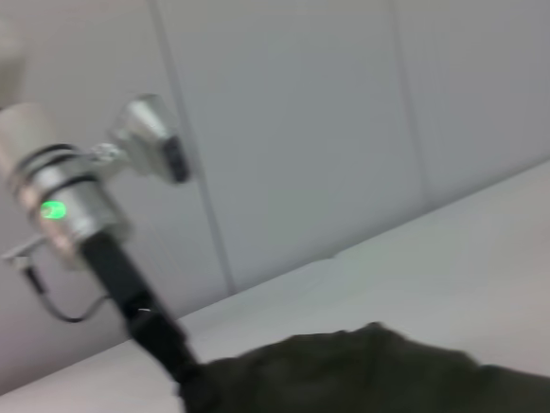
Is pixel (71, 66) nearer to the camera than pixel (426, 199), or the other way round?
Going with pixel (71, 66).

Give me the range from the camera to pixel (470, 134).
104.9 cm.

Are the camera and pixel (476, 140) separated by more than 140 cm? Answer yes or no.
No.

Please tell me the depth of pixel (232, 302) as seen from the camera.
I'd estimate 82.8 cm.

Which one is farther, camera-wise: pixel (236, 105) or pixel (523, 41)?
Probably pixel (523, 41).

